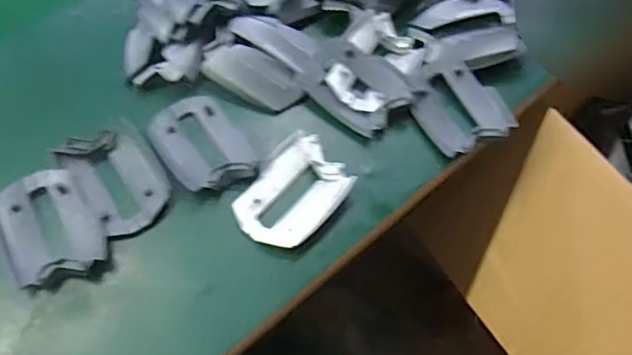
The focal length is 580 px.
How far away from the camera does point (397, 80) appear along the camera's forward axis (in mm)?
435

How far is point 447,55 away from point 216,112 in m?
0.183

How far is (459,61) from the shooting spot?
1.472ft

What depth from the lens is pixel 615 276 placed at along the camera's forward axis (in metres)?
0.468

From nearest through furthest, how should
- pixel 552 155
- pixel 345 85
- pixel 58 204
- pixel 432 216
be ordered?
pixel 58 204, pixel 345 85, pixel 552 155, pixel 432 216

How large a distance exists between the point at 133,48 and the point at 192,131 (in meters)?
0.079

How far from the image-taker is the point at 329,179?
1.345 ft

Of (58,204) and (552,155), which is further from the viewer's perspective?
(552,155)

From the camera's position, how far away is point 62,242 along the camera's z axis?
0.384 m

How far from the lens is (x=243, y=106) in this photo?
1.453ft

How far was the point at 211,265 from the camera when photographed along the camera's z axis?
387mm

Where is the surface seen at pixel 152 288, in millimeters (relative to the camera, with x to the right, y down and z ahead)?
(-108, 73, 382)

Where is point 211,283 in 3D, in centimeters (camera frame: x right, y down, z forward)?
(-7.0, 7.0, 38.6)

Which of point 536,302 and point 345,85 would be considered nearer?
point 345,85

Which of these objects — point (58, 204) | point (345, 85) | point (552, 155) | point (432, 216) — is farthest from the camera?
point (432, 216)

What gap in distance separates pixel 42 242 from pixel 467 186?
35.1 cm

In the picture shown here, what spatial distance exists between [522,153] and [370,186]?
160 millimetres

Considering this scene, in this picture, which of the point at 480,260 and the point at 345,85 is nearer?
the point at 345,85

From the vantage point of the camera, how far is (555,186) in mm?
486

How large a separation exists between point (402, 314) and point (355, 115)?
66.2cm

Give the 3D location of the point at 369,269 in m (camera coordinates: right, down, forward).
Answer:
(0.094, 0.161, 1.017)

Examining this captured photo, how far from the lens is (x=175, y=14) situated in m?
0.421

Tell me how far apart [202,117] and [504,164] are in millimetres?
264
